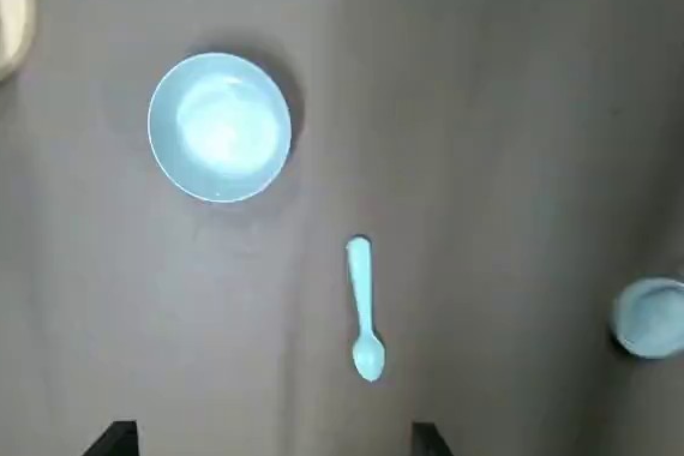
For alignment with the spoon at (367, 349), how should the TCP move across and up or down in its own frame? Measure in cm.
Right by 7.3 cm and down by 6.9 cm.

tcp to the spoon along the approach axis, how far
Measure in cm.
Approx. 34.2 cm.

